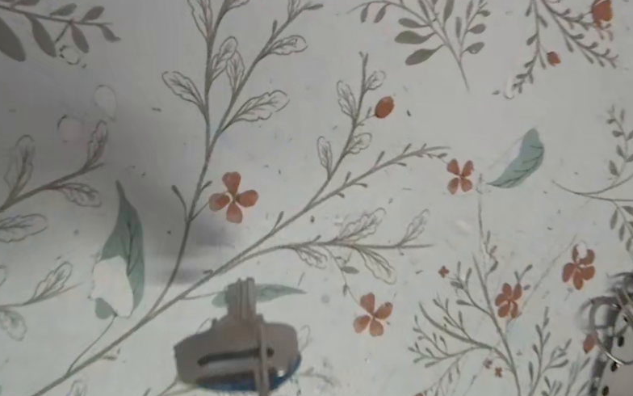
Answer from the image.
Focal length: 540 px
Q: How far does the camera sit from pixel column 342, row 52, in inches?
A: About 6.7 in.
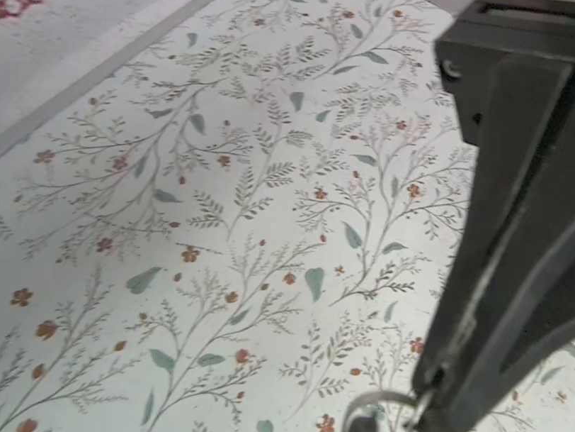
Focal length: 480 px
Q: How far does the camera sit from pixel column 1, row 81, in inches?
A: About 23.3 in.
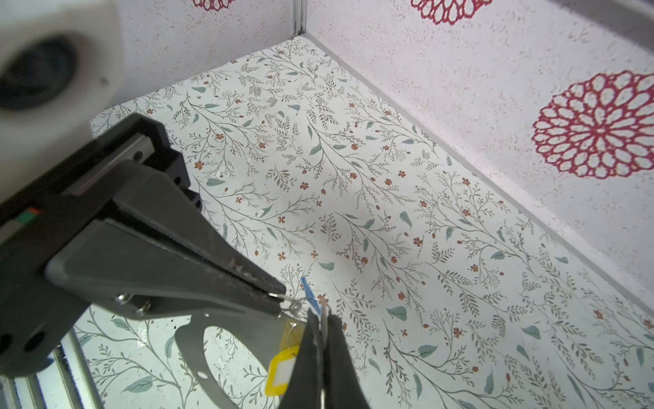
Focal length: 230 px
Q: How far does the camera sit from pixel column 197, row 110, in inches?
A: About 20.0 in.
